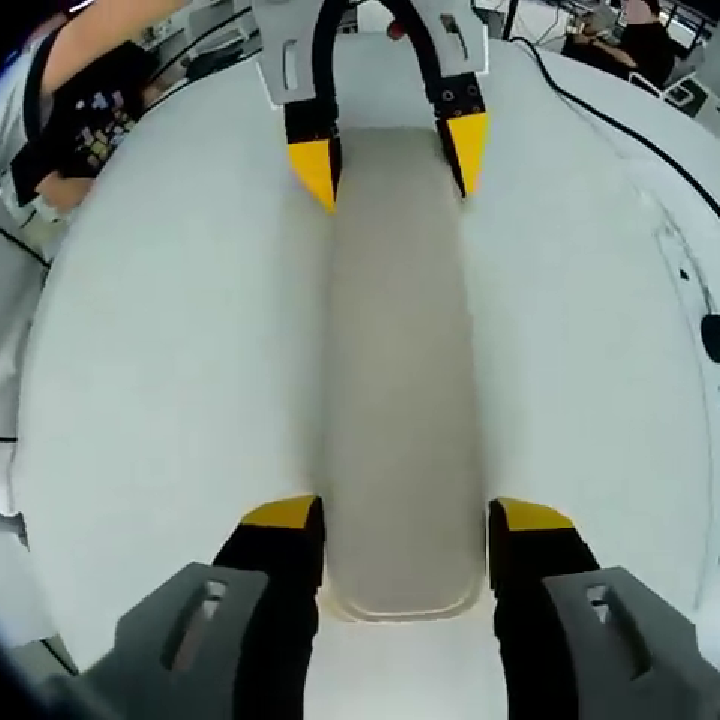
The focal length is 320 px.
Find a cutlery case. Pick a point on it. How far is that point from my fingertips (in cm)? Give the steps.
Where the fingertips would meet: at (434, 488), depth ≈ 12.8 cm
Cutlery case: at (395, 375), depth ≈ 10.5 cm
Ahead = object depth - fingertip depth = 10.5 - 12.8 = -2.3 cm
Right of the fingertips ≈ -1.5 cm
Down from the fingertips ≈ -5.0 cm
Total distance = √(ahead² + right² + down²) = √((-2.3)² + (-1.5)² + (-5.0)²) = 5.7 cm
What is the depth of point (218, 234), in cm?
15.6
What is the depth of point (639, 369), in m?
0.142
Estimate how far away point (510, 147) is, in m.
0.187
